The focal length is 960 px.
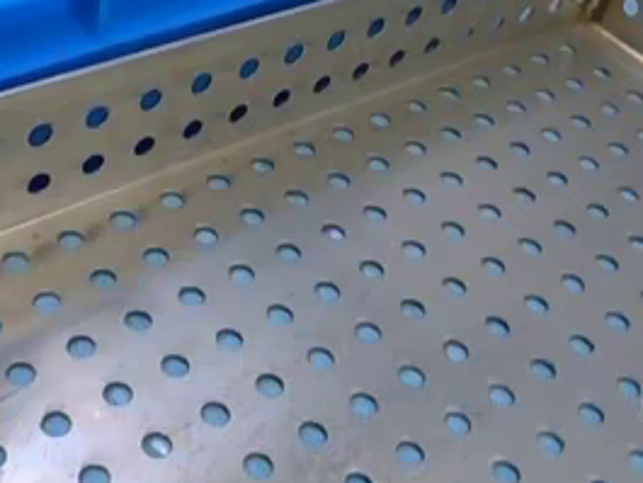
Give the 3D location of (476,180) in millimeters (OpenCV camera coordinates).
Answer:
(43, -17, 280)

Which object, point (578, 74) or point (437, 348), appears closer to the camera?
point (437, 348)

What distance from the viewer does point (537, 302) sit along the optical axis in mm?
253

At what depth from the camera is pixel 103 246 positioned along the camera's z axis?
22.7 centimetres

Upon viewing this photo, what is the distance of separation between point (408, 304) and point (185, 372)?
6.2 cm

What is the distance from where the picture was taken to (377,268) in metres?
0.248

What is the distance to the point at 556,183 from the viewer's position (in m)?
0.292

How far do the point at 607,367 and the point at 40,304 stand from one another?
137mm

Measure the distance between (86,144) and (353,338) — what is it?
0.078 metres

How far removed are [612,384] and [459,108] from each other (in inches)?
4.09

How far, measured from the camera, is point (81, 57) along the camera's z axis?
216 millimetres

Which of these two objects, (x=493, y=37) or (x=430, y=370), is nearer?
(x=430, y=370)

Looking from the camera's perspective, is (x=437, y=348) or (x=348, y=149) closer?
(x=437, y=348)

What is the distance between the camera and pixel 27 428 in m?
0.188

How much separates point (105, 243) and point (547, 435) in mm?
112

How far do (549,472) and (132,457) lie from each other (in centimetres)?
9.1

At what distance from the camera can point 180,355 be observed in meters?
0.210

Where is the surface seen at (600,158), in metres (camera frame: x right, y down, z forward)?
(0.082, -0.024, 0.302)

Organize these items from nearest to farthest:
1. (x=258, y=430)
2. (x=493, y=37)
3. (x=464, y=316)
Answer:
(x=258, y=430)
(x=464, y=316)
(x=493, y=37)

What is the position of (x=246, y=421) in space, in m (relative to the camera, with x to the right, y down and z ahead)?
(-0.016, 0.038, 0.203)

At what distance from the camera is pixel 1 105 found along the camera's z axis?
7.77 inches

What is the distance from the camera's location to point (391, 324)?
23.3cm

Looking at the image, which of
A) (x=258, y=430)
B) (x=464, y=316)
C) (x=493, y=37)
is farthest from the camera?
(x=493, y=37)
